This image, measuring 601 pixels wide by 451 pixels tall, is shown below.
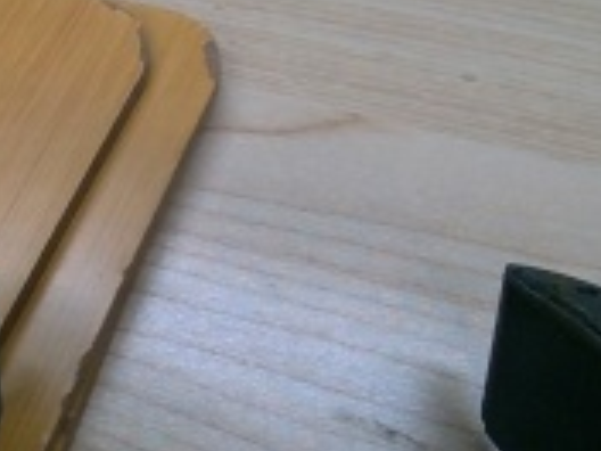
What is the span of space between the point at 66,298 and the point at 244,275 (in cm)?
2.9

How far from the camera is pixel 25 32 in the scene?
13.3 centimetres

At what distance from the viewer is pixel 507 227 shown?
0.130m

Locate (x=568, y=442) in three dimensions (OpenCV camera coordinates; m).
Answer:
(0.028, 0.023, 0.081)

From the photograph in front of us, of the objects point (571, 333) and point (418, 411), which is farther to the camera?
point (418, 411)

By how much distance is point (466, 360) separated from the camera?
0.117 metres

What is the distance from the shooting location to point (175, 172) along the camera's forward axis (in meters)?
0.123

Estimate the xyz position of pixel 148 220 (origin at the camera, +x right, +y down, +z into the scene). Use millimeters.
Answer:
(-24, -1, 116)

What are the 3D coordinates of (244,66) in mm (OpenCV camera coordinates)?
(-11, -30, 143)

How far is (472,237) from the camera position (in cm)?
12.8

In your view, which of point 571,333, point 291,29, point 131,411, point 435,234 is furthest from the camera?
point 291,29

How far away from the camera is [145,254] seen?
0.398 feet

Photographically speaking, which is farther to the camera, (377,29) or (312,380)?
(377,29)

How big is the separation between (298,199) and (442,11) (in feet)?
0.169

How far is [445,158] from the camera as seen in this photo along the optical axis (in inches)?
5.35

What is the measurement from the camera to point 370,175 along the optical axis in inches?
5.23

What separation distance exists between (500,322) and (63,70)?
0.085 metres

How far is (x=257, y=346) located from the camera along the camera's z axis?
115mm

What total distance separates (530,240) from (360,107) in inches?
1.48

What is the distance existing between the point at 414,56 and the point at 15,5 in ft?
0.248

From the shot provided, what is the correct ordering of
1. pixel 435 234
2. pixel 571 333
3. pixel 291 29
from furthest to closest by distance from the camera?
pixel 291 29
pixel 435 234
pixel 571 333
